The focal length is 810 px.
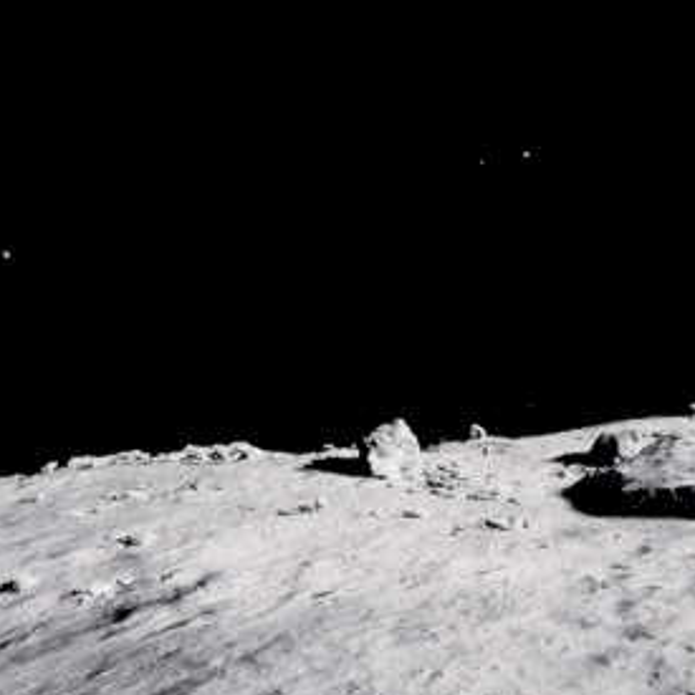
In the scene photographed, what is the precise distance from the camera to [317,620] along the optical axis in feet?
48.1

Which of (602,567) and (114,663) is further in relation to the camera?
(602,567)

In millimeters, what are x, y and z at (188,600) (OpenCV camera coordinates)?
(-4102, 6578, 20238)

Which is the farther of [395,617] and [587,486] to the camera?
[587,486]

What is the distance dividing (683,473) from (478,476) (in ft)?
39.3

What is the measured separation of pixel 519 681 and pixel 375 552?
16666 millimetres

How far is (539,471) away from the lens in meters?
44.3

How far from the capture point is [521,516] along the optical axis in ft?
99.8

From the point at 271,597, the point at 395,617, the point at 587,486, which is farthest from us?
the point at 587,486

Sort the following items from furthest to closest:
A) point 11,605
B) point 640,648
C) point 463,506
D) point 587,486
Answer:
1. point 587,486
2. point 463,506
3. point 11,605
4. point 640,648

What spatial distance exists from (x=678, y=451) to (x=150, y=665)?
3210 cm

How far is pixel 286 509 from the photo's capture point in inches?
1334

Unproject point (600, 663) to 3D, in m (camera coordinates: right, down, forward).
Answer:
(3.11, 3.89, 9.24)

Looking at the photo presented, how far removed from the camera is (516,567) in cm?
1958

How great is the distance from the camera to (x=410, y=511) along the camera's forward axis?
105 feet

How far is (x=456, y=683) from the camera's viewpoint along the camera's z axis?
9.10m

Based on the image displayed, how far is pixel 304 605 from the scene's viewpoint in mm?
16658

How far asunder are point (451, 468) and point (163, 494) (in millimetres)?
14912

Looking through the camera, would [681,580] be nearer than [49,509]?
Yes

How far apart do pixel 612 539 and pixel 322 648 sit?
15914 millimetres

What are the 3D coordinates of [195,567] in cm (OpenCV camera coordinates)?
(-476, 702, 2491)

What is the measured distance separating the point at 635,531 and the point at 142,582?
16602 millimetres

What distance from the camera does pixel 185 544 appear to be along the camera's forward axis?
2858cm
